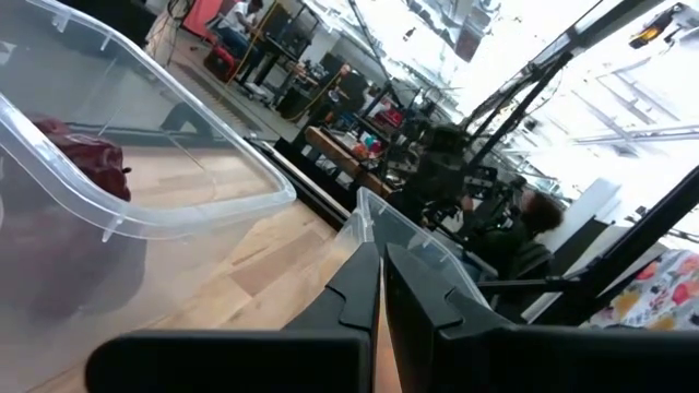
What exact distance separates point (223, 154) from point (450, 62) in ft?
16.781

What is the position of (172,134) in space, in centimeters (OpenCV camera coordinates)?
(-16.8, -6.1, 32.9)

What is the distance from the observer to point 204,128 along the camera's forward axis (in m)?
0.317

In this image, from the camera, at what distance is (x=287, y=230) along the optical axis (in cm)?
60.1

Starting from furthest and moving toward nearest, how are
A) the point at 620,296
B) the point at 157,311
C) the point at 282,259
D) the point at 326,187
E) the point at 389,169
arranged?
the point at 620,296
the point at 326,187
the point at 389,169
the point at 282,259
the point at 157,311

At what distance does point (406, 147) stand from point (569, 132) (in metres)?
5.295

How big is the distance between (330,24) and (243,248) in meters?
5.286

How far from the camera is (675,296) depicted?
262.8cm

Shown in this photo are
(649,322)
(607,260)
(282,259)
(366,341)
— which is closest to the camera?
(366,341)

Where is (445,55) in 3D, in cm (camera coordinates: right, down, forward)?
(128.6, -199.0, 485.1)

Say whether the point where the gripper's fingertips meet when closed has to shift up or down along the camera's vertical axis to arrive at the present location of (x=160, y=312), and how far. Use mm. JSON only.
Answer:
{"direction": "down", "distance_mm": 75}

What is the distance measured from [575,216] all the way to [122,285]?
5.258 m

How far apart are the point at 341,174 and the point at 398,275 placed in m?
1.783

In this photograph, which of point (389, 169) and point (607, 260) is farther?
point (607, 260)

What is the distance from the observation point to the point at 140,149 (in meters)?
0.339

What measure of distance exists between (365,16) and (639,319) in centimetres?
464.1

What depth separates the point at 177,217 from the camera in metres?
0.163

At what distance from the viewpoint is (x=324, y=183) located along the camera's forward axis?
1.802m

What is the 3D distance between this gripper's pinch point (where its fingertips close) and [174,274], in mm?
196

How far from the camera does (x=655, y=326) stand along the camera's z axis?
2.552 metres

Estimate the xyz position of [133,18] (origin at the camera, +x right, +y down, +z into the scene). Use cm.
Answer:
(-193.5, -161.3, 310.5)

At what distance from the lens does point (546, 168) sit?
5102 mm

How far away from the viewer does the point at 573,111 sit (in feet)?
15.656

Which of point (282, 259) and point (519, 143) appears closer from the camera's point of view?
point (282, 259)

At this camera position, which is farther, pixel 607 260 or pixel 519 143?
pixel 519 143

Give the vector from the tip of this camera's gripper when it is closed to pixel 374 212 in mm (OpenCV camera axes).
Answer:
(23, 0, 410)

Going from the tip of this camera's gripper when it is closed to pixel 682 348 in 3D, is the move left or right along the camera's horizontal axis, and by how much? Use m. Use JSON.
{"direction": "right", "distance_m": 0.023}
